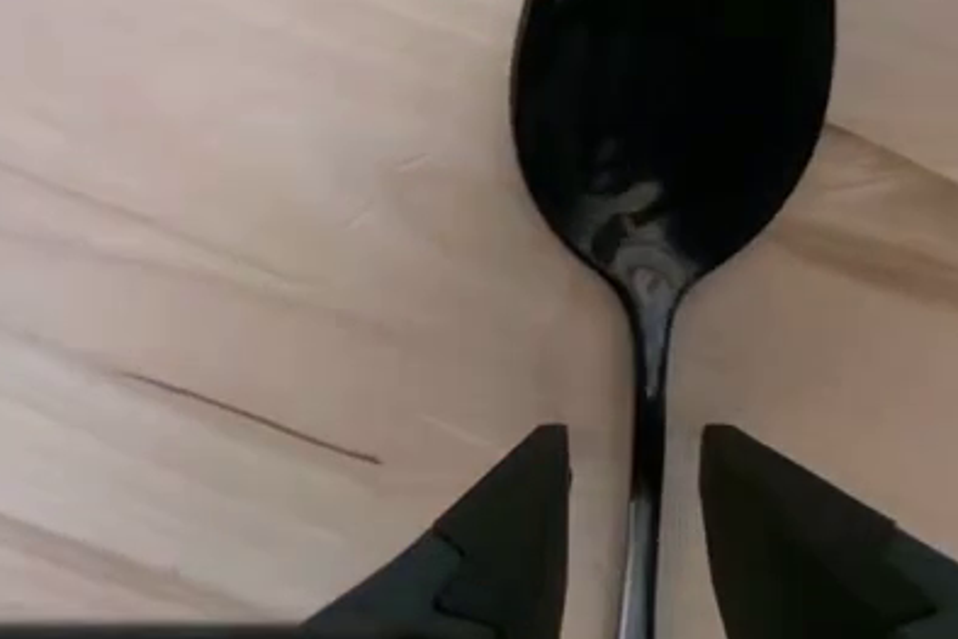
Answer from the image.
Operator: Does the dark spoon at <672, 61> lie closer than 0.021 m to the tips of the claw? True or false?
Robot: false
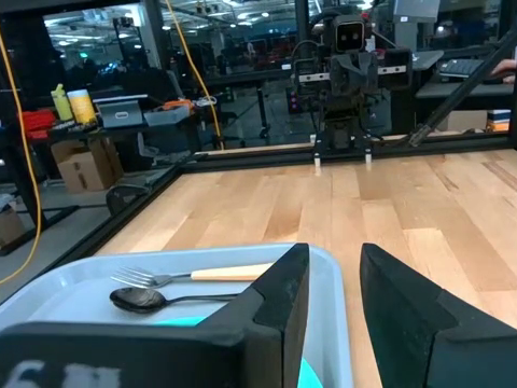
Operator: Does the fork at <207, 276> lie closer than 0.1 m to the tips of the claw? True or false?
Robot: false
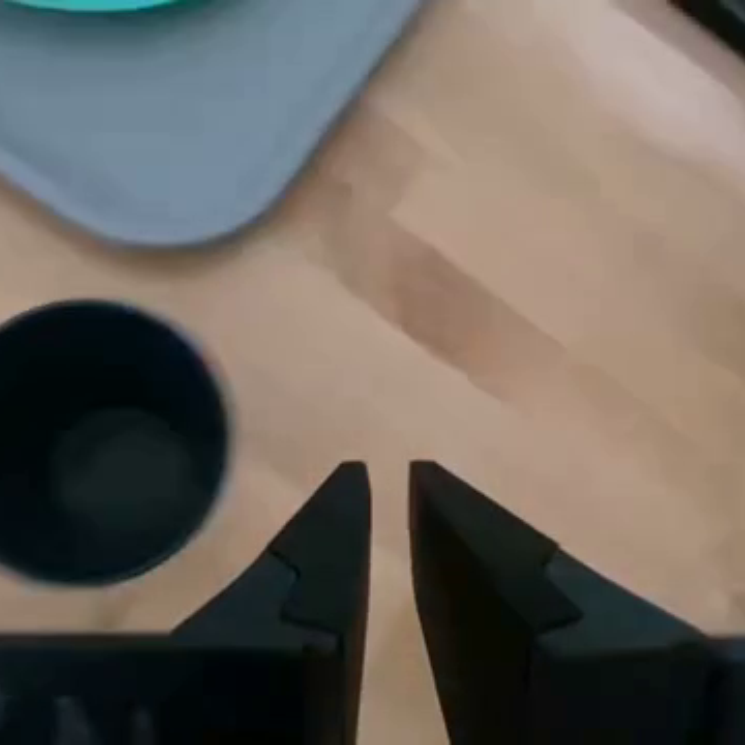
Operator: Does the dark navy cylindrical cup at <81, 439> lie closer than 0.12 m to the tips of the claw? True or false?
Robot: false
